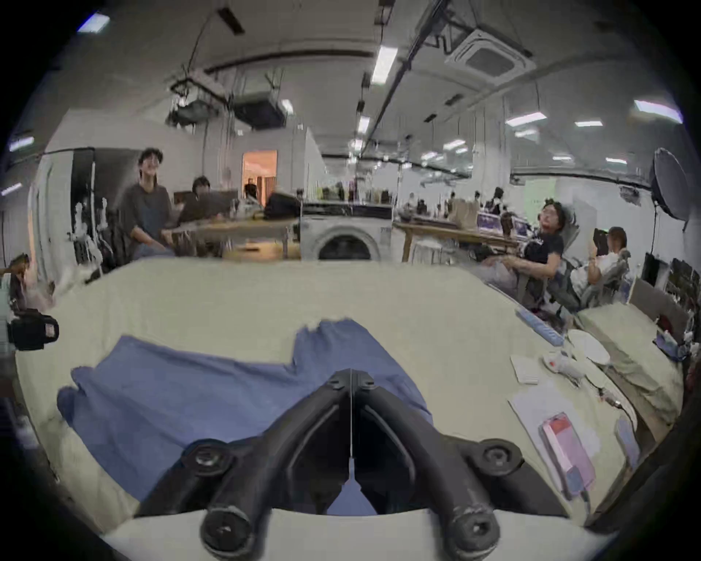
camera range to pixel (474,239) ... 1.32 meters
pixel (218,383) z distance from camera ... 0.27 meters
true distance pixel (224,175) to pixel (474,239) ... 6.31 meters
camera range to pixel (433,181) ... 7.30 meters
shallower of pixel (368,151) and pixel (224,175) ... pixel (224,175)
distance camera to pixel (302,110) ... 6.14 meters
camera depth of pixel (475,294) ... 0.71 meters
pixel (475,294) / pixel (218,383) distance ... 0.83 meters
